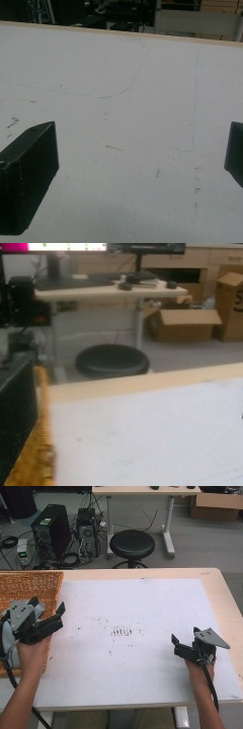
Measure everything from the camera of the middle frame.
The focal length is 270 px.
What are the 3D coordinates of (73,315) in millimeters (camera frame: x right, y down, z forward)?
(-318, -326, 1802)

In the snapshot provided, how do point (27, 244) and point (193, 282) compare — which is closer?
point (27, 244)

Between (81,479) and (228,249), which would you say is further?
(228,249)

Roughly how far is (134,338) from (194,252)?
1.139 meters

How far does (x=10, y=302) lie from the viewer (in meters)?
2.616

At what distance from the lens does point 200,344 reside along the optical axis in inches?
97.46

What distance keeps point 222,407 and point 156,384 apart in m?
0.125

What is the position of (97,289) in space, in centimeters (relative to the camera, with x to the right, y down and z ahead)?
(-12.6, -39.5, 142.4)

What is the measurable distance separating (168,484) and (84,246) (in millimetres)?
1455

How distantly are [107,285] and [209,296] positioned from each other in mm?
1535

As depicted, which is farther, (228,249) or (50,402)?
(228,249)

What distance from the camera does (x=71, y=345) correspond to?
2088mm

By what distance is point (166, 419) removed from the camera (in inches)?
16.05

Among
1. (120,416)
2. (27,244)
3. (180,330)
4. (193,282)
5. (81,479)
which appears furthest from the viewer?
(193,282)

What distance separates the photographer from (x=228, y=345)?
249.0 cm

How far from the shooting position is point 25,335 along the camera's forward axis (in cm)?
159.2

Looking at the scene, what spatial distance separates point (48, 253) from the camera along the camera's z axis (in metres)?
1.475

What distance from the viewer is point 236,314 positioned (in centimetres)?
246.2

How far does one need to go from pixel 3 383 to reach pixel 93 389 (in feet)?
1.369

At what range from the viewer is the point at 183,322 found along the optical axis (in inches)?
91.81

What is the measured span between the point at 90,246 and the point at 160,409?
132.1cm

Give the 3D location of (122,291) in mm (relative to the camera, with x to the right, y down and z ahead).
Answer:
(5, -374, 1399)

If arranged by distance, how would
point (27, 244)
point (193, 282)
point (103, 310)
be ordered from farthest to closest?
point (193, 282), point (103, 310), point (27, 244)
